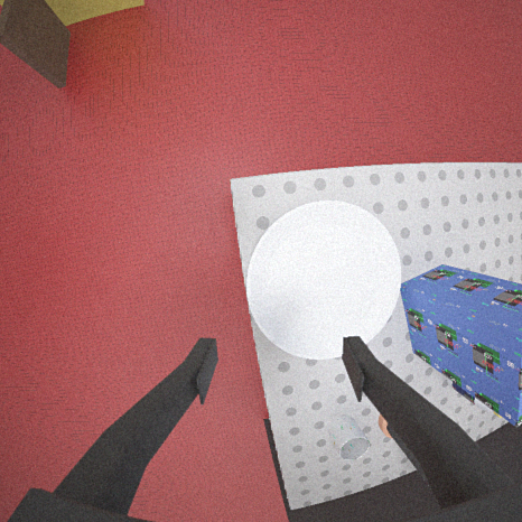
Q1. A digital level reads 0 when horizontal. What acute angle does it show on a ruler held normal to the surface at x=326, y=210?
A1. 58 deg

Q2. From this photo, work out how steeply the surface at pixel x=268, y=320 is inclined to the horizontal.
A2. 31 deg

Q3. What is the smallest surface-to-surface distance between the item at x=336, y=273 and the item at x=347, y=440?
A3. 4.9 inches

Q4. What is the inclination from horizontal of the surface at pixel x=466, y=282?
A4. 90 deg

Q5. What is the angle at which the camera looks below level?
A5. 80 deg

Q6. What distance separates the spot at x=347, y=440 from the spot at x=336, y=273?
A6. 9.9 inches

